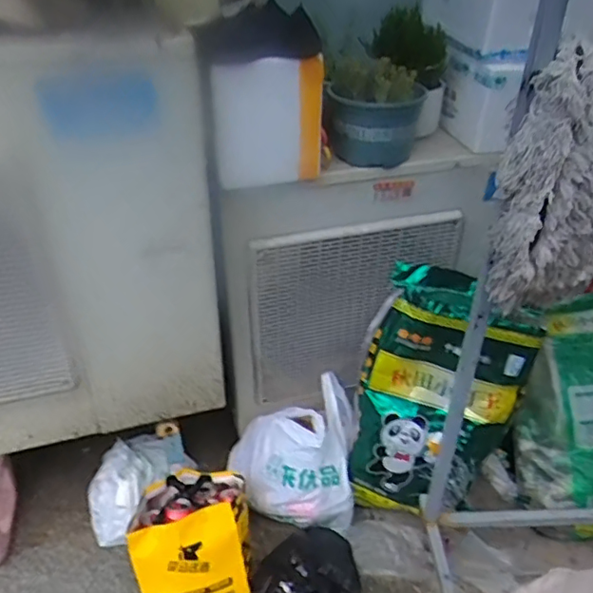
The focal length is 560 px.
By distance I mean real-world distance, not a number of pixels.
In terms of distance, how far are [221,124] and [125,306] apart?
39.7cm

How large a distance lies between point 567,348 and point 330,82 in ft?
2.894

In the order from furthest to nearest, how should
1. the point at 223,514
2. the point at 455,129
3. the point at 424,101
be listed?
the point at 455,129 > the point at 424,101 > the point at 223,514

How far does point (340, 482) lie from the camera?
4.432ft

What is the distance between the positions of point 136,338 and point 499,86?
3.362ft

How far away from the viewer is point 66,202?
0.960 metres

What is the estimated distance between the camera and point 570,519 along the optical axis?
1322 millimetres

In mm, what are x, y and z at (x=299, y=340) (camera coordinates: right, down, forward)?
(8, 113, 1429)

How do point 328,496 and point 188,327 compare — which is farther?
point 328,496

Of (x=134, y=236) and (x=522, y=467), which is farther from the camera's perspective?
(x=522, y=467)

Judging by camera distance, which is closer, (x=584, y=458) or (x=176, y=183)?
(x=176, y=183)

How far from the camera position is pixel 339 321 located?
1441mm

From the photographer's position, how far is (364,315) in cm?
145.4

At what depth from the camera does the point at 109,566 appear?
1.353m

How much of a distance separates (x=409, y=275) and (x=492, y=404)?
36.6 cm

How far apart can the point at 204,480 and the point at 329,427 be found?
32.1cm

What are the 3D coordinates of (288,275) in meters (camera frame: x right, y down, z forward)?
(-0.019, -0.050, 1.320)

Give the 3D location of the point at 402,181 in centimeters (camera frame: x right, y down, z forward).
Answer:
(24.5, -26.5, 129.8)

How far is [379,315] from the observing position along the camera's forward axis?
134.9cm

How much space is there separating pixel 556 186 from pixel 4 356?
1010mm

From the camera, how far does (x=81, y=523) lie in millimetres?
1439

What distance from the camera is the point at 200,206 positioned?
1.064 metres

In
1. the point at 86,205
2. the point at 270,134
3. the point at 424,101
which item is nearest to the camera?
the point at 86,205
